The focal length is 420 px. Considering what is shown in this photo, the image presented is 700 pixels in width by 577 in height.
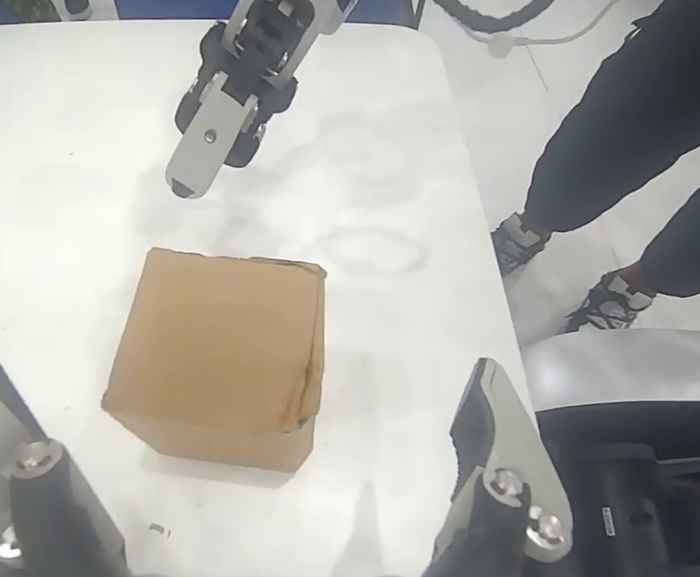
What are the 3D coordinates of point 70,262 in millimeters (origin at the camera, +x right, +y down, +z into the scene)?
(-200, -21, 273)

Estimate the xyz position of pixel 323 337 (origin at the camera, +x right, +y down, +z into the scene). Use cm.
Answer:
(-1.1, 2.0, 17.2)

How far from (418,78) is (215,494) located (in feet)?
1.368

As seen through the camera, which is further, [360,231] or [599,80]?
[599,80]

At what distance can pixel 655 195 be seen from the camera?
1514mm

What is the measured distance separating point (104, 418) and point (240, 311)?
12.6 cm

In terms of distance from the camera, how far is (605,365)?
0.687 metres

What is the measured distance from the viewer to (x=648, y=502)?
0.650 m

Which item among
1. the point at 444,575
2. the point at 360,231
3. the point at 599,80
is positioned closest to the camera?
the point at 444,575

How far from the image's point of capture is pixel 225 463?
0.206 meters

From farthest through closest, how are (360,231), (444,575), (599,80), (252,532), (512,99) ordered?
(512,99) > (599,80) > (360,231) > (252,532) > (444,575)

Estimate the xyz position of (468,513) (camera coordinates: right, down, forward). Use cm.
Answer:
(2.3, 4.3, 7.9)

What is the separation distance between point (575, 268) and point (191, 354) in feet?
4.328

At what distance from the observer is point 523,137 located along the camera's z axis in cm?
158.0

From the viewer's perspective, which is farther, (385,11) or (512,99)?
(512,99)

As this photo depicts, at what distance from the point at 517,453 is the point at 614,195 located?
39.04 inches

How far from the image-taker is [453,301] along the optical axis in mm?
296

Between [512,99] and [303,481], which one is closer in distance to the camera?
[303,481]

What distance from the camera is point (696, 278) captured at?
35.34 inches

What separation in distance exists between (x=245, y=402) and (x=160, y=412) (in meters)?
0.033

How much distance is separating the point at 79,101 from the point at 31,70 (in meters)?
0.088

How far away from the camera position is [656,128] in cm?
76.1

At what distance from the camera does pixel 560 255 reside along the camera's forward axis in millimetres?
1301
